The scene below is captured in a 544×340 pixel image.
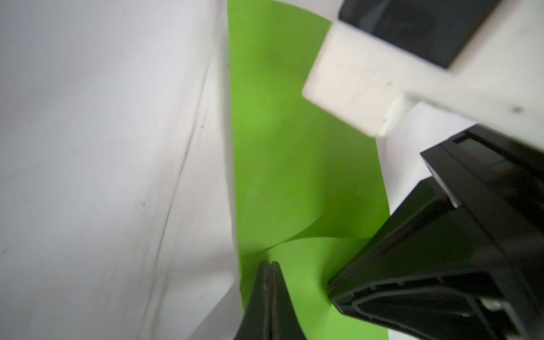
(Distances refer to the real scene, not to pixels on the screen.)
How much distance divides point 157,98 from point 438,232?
12.0 centimetres

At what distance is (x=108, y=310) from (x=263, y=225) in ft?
0.222

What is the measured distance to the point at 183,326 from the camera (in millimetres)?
83

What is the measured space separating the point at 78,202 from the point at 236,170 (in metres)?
0.060

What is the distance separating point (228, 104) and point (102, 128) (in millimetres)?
50

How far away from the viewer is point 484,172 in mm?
73

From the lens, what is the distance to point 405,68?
48mm

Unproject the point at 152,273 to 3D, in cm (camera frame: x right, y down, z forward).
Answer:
(-4.8, 4.2, 7.9)

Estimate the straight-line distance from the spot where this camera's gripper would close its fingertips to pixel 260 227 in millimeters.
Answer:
22

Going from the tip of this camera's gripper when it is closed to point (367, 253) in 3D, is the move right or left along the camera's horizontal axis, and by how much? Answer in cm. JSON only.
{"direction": "right", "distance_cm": 5.0}

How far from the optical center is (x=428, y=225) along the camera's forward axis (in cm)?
7.4

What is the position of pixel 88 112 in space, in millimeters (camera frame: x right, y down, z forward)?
(-68, -18, 71)

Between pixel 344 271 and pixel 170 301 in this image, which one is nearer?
pixel 170 301

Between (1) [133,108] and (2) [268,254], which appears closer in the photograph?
(1) [133,108]

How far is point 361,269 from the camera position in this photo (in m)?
0.094

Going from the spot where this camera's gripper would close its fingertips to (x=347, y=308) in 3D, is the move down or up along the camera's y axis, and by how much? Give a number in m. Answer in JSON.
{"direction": "down", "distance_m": 0.023}

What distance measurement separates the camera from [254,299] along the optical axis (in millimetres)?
69

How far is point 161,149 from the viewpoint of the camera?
0.265ft

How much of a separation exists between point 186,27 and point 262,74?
3.9cm

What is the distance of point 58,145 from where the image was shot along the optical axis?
0.068 metres

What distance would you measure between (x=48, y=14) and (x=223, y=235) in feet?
0.336

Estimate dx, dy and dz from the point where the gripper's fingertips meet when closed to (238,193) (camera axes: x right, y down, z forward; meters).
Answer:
(-0.014, -0.038, 0.001)

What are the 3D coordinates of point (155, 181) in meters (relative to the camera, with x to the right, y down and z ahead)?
(-0.048, 0.006, 0.080)

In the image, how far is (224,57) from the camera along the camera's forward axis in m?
0.092
